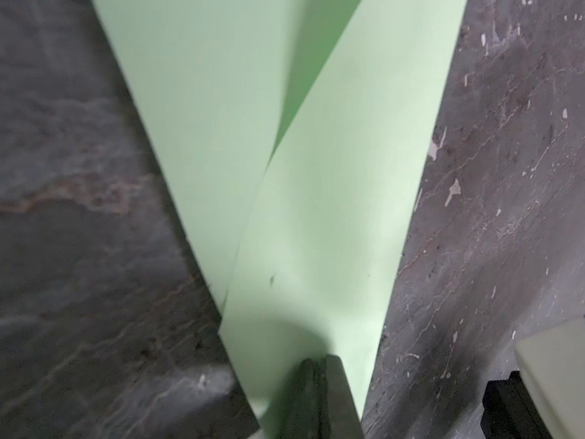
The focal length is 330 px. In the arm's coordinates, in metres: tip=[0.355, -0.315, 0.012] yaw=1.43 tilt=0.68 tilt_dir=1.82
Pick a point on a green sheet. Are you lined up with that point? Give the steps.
Green sheet: pixel (283, 46)
Going straight down, the gripper lands at: (309, 372)
Gap right in the image ~ -0.011 m
Gap up in the image ~ 0.083 m
Image right, in the arm's axes = (cos(yaw), sin(yaw)) = (cos(1.43), sin(1.43)) = (0.140, 0.990)
Image up, in the arm's axes = (-sin(yaw), cos(yaw)) = (-0.990, 0.140)
Move = gap right * image right + gap up * image up = -0.011 * (0.140, 0.990) + 0.083 * (-0.990, 0.140) = (-0.084, 0.001) m
Goal = tip + move = (0.355, -0.315) + (-0.084, 0.001) = (0.271, -0.314) m
Distance to move = sqrt((-0.084)**2 + 0.001**2) = 0.084 m
Lined up (within 0.02 m)? 0.084 >= 0.02, so no
